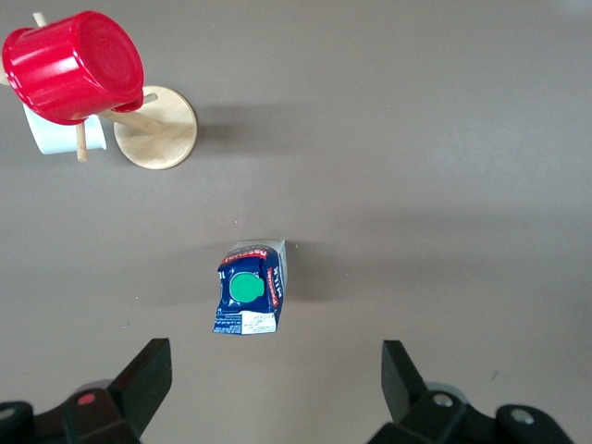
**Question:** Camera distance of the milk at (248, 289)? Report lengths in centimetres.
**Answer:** Approximately 38.3cm.

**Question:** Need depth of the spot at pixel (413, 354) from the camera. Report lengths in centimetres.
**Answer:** Approximately 59.8cm.

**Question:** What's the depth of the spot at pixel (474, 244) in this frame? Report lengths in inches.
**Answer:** Approximately 22.7in.

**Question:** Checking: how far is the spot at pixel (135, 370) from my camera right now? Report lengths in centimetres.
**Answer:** Approximately 12.2cm.

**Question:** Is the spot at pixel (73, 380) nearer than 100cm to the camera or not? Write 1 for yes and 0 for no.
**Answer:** 1

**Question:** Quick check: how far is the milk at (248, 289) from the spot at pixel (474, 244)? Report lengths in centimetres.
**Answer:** Approximately 39.1cm.

